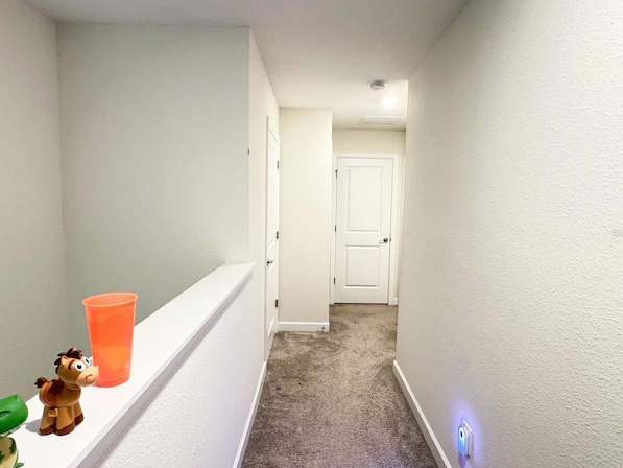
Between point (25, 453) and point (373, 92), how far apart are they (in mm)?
2946

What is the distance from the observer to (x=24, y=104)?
1695 mm

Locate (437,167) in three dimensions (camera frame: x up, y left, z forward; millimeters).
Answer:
(367, -700, 1926)

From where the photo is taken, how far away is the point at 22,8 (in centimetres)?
167

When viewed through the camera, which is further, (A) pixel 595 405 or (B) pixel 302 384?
(B) pixel 302 384

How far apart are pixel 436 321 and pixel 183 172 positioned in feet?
5.34

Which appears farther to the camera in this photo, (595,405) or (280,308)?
(280,308)

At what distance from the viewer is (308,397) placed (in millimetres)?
2442

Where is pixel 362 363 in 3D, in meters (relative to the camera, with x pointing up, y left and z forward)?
(-1.10, -0.44, 2.98)

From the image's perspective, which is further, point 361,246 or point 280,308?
point 361,246

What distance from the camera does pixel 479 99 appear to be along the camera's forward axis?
1.45m

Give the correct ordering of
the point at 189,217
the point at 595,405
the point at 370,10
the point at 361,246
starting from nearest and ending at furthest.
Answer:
the point at 595,405, the point at 370,10, the point at 189,217, the point at 361,246

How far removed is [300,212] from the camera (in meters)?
3.53

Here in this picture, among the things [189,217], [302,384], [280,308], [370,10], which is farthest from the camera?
[280,308]

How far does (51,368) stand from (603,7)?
2657mm

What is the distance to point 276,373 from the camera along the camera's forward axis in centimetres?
277

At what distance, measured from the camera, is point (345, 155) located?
4.42 metres

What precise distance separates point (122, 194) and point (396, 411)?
216 centimetres

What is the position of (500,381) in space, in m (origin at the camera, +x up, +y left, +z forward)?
(-0.53, -0.68, 1.24)

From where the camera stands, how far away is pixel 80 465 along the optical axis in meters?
0.54

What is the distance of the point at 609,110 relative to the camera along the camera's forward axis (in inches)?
31.1

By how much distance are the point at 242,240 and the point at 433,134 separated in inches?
49.3

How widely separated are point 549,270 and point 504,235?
0.27 m
